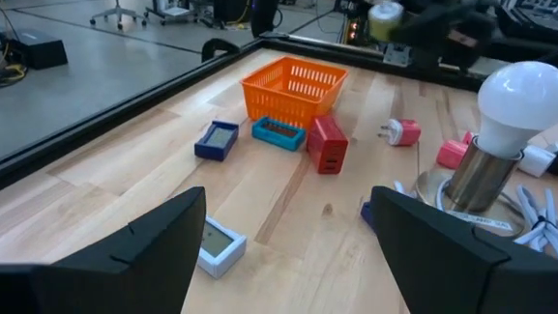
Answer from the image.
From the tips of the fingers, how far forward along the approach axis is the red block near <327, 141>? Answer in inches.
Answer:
8.4 in
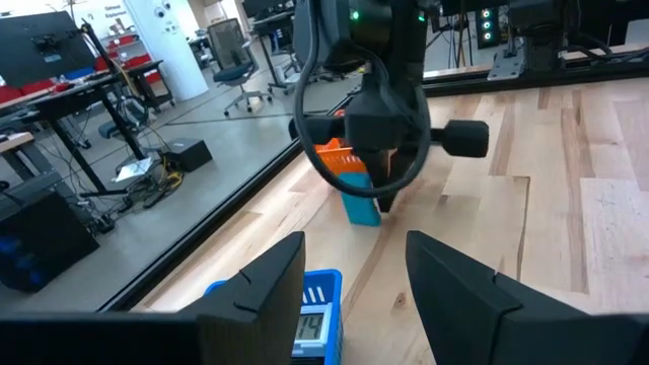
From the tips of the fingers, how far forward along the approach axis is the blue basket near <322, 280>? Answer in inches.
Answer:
4.4 in
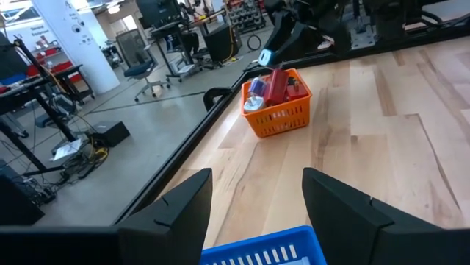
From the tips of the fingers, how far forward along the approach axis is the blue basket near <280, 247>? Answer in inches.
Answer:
1.9 in
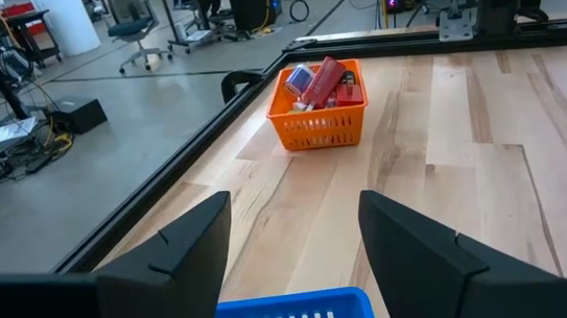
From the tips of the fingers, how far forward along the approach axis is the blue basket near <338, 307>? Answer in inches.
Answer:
1.8 in
